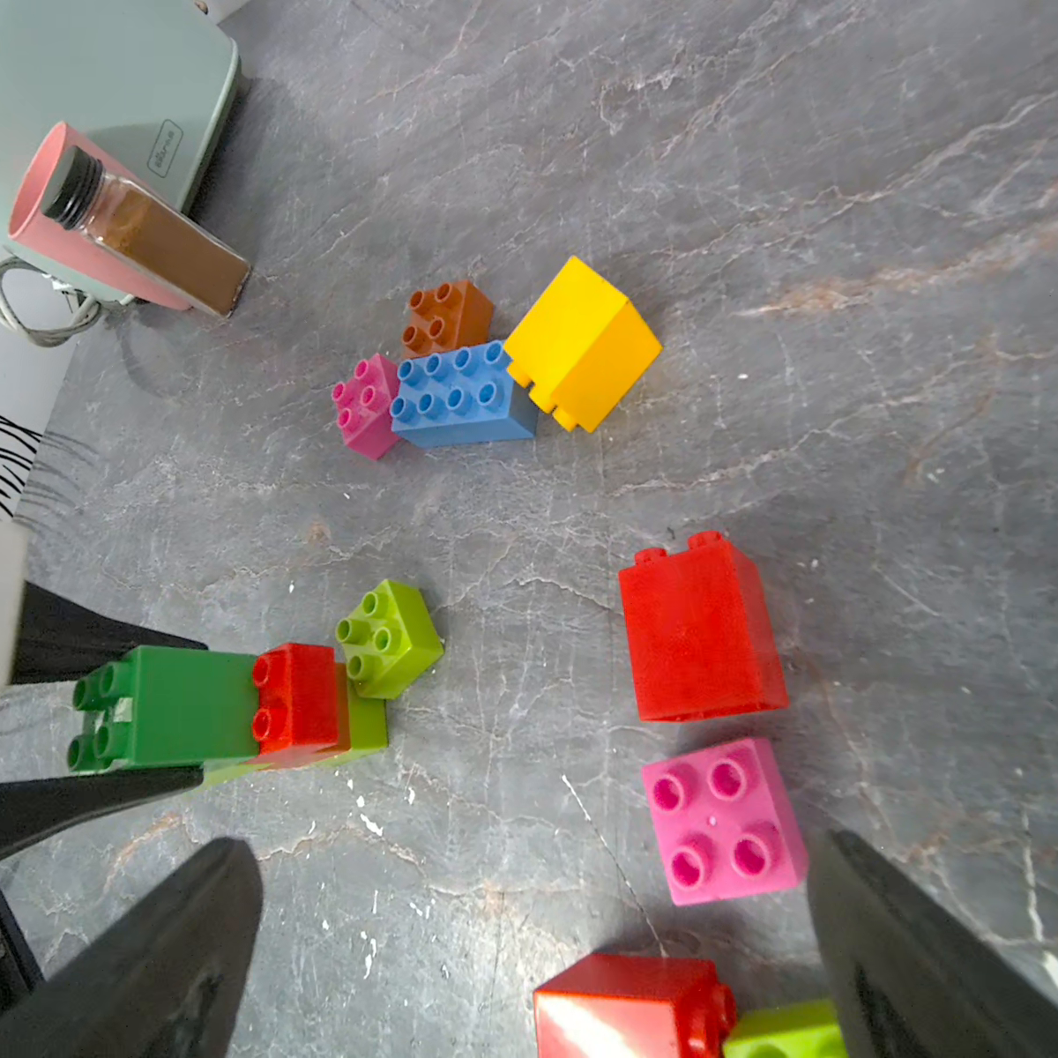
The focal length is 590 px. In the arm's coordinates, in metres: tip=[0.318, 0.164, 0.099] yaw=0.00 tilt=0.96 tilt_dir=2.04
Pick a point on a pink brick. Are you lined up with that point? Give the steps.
Pink brick: pixel (718, 820)
Going straight down, the gripper lands at: (687, 826)
Error right in the image: about 0.008 m
Error up in the image: about 0.002 m
Image right, in the arm's axes = (cos(yaw), sin(yaw)) = (cos(0.00), sin(0.00)) = (1.000, 0.000)
Image up, in the arm's axes = (-sin(yaw), cos(yaw)) = (0.000, 1.000)
Move = error right * image right + error up * image up = 0.008 * (1.000, 0.000) + 0.002 * (0.000, 1.000) = (0.008, 0.002) m
Target = tip + move = (0.318, 0.164) + (0.008, 0.002) = (0.326, 0.166) m
Length of the move = sqrt(0.008^2 + 0.002^2) = 0.008 m
Lined up (within 0.02 m)? 0.008 < 0.02, so yes
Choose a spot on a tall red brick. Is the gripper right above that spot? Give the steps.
Tall red brick: pixel (700, 633)
Going straight down, the gripper lands at: (687, 826)
Error right in the image: about 0.012 m
Error up in the image: about 0.043 m
Image right, in the arm's axes = (cos(yaw), sin(yaw)) = (cos(0.00), sin(0.00)) = (1.000, 0.000)
Image up, in the arm's axes = (-sin(yaw), cos(yaw)) = (0.000, 1.000)
Move = error right * image right + error up * image up = 0.012 * (1.000, 0.000) + 0.043 * (0.000, 1.000) = (0.012, 0.043) m
Target = tip + move = (0.318, 0.164) + (0.012, 0.043) = (0.330, 0.207) m
Length of the move = sqrt(0.012^2 + 0.043^2) = 0.045 m
Lined up (within 0.02 m)? 0.045 >= 0.02, so no
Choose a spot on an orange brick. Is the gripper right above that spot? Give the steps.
Orange brick: pixel (447, 317)
Going straight down, the gripper lands at: (687, 826)
Error right in the image: about -0.088 m
Error up in the image: about 0.180 m
Image right, in the arm's axes = (cos(yaw), sin(yaw)) = (cos(0.00), sin(0.00)) = (1.000, 0.000)
Image up, in the arm's axes = (-sin(yaw), cos(yaw)) = (0.000, 1.000)
Move = error right * image right + error up * image up = -0.088 * (1.000, 0.000) + 0.180 * (0.000, 1.000) = (-0.088, 0.180) m
Target = tip + move = (0.318, 0.164) + (-0.088, 0.180) = (0.230, 0.344) m
Length of the move = sqrt((-0.088)^2 + 0.180^2) = 0.200 m
Lined up (within 0.02 m)? 0.200 >= 0.02, so no
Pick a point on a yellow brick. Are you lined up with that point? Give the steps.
Yellow brick: pixel (584, 344)
Going straight down, the gripper lands at: (687, 826)
Error right in the image: about -0.017 m
Error up in the image: about 0.133 m
Image right, in the arm's axes = (cos(yaw), sin(yaw)) = (cos(0.00), sin(0.00)) = (1.000, 0.000)
Image up, in the arm's axes = (-sin(yaw), cos(yaw)) = (0.000, 1.000)
Move = error right * image right + error up * image up = -0.017 * (1.000, 0.000) + 0.133 * (0.000, 1.000) = (-0.017, 0.133) m
Target = tip + move = (0.318, 0.164) + (-0.017, 0.133) = (0.301, 0.297) m
Length of the move = sqrt((-0.017)^2 + 0.133^2) = 0.134 m
Lined up (within 0.02 m)? 0.134 >= 0.02, so no
